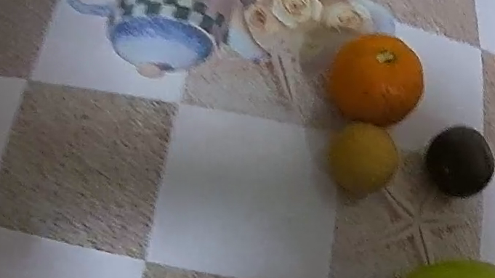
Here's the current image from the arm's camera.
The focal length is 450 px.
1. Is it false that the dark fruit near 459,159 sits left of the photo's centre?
yes
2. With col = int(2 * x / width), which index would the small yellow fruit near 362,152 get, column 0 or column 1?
column 1
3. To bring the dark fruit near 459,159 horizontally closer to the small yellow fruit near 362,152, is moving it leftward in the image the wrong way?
no
